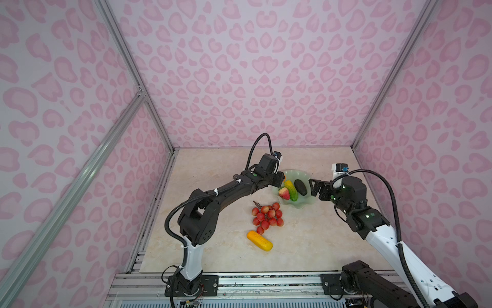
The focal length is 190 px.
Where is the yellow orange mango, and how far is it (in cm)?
(259, 240), 82.9 cm
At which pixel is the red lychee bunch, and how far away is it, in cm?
(265, 216), 89.6 cm
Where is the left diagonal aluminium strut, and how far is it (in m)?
(57, 210), 0.531 m
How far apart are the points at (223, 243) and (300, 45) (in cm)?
94.0
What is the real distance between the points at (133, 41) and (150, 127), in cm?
39.8
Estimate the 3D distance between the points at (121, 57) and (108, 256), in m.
0.81
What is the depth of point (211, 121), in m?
1.12
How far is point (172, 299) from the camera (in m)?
0.68
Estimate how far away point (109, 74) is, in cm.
75.6
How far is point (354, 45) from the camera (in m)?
0.83
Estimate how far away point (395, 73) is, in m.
0.88
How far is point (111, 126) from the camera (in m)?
0.76
